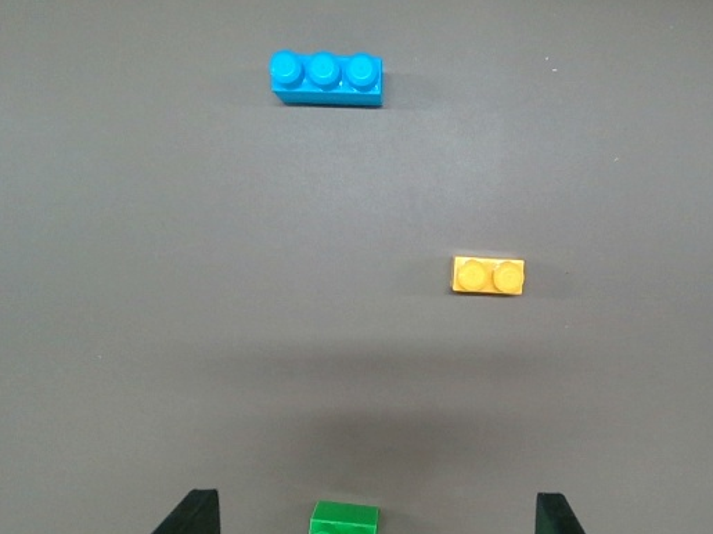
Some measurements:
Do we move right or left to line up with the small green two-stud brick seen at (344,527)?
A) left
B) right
A
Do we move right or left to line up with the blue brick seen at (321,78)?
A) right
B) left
B
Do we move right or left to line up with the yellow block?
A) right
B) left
A
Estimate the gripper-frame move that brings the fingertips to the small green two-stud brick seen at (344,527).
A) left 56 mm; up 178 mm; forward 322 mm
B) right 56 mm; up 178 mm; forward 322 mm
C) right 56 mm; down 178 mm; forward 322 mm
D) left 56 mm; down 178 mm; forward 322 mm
D
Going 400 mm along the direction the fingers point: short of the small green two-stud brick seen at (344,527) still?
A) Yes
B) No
B
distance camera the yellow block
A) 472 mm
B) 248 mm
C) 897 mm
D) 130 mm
A
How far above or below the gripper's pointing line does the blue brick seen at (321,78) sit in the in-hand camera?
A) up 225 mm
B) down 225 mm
A
